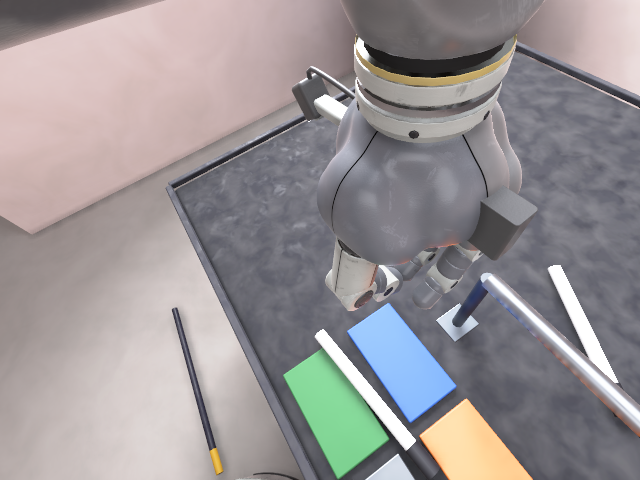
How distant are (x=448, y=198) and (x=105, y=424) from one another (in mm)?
1663

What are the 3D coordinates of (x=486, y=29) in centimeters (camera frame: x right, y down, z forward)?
(4.8, -6.1, 9.4)

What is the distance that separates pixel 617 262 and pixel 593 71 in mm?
1616

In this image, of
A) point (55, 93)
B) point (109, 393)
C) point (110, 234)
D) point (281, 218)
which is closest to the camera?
point (281, 218)

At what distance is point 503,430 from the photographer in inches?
19.96

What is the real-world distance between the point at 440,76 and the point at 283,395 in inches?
22.83

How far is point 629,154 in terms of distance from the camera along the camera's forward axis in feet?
2.45

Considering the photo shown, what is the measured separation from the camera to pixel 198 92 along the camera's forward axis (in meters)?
1.86

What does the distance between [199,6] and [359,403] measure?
6.134ft

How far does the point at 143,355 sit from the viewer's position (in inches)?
56.46

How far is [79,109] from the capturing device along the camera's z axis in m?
1.61

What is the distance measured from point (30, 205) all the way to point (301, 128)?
177.2 cm

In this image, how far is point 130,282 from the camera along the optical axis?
5.397ft

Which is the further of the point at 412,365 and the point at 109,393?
the point at 109,393

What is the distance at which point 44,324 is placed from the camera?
158.4 centimetres

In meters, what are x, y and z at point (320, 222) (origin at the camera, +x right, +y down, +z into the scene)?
(0.001, -0.041, 0.762)

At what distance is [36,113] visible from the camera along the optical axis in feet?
5.02

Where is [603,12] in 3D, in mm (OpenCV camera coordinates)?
(1318, -1058, 1510)

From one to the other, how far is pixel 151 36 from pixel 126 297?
4.171ft

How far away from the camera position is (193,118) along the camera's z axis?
1951 mm

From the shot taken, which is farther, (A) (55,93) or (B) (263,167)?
(A) (55,93)

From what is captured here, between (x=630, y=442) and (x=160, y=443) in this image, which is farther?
(x=160, y=443)

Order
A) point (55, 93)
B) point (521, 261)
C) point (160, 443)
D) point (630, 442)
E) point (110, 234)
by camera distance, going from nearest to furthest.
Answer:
1. point (630, 442)
2. point (521, 261)
3. point (160, 443)
4. point (55, 93)
5. point (110, 234)
